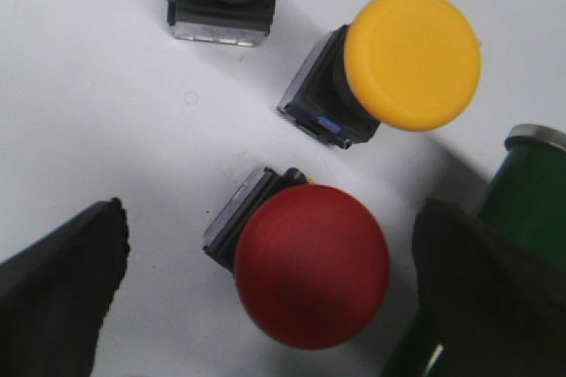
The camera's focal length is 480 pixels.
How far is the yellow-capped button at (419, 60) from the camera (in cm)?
13.3
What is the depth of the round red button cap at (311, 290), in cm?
11.2
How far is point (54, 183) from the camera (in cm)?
17.3
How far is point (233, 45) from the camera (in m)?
0.19
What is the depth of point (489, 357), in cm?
8.2
